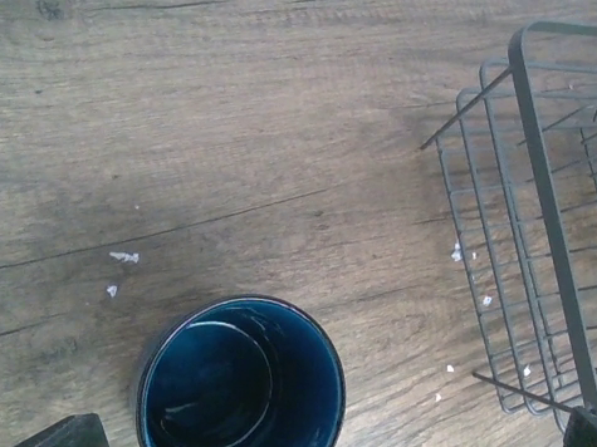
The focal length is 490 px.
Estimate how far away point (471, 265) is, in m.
0.379
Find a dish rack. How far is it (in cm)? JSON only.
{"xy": [582, 161], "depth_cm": 45.5}
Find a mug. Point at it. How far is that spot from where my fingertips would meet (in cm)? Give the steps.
Where the fingertips would meet: pixel (335, 442), depth ≈ 9.5 cm
Mug: pixel (239, 402), depth ≈ 28.0 cm
Ahead = object depth − fingertip depth = 28.0 − 9.5 = 18.5 cm
Right of the fingertips ≈ -5.3 cm
Down from the fingertips ≈ 4.5 cm
Distance = √(ahead² + right² + down²) = √(18.5² + (-5.3)² + 4.5²) = 19.8 cm
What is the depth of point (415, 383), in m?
0.341
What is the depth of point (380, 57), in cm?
36.9
